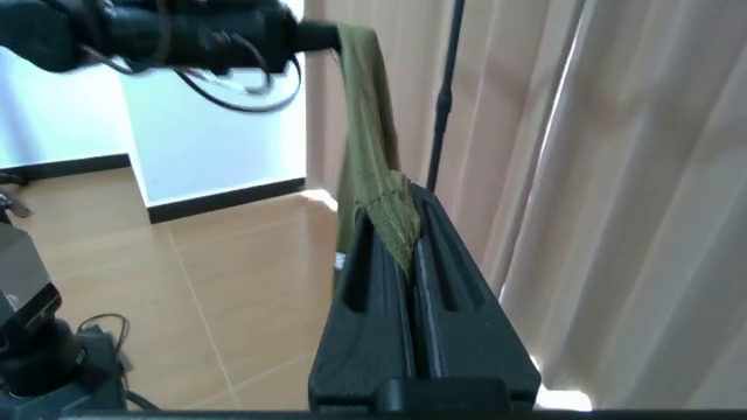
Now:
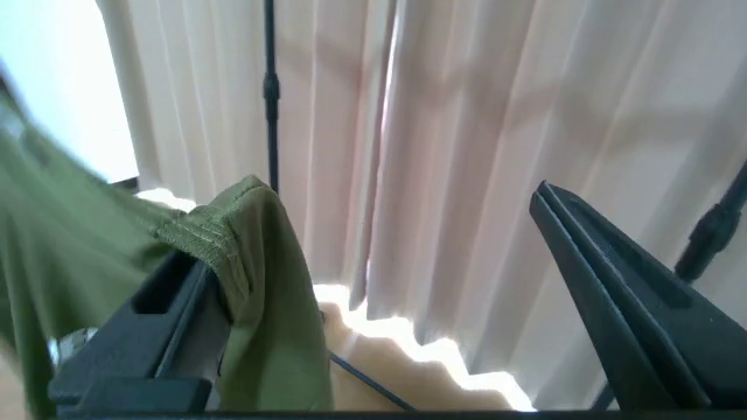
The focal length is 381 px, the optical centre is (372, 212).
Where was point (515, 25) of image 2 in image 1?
[723, 45]
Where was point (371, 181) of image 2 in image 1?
[522, 202]
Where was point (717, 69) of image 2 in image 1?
out of view
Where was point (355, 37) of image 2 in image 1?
[527, 60]
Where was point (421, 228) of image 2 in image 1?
[571, 258]
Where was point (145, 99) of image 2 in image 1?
[324, 111]
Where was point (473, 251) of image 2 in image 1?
[630, 293]
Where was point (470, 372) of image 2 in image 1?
out of view
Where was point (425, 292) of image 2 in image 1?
[564, 328]
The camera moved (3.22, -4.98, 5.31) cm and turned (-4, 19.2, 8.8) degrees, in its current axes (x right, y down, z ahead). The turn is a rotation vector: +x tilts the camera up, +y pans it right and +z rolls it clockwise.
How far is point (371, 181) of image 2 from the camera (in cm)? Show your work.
Match in image 1: (522, 202)
Lens distortion: small
With the camera's turn undone = (522, 202) rotated by (4, -19.2, -8.8) degrees = (383, 165)
Shift in y = 165 - 181 = -16 px
Pixels from centre = 165 - 212 = -47 px
Depth = (focal length × move down - pixels from centre × move ahead) / shift = (381 × (-4.98) - (-47) × 5.31) / (-16) = (-1897.38 - (-249.57)) / (-16) = -1647.81 / (-16) = 103.0 cm
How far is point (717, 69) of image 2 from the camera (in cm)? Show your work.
Match in image 1: out of view, so can't triangulate
Estimated depth ≈ 59.1 cm
